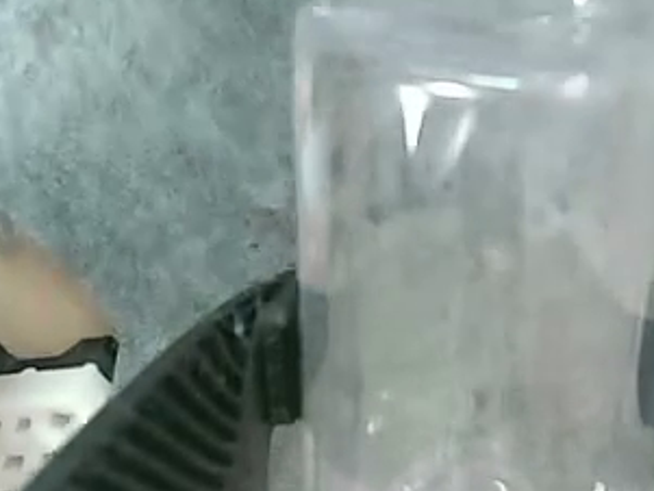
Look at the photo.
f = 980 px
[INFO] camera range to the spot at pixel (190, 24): 223 mm
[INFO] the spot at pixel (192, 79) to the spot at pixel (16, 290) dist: 68 mm
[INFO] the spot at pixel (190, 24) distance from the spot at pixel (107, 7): 19 mm
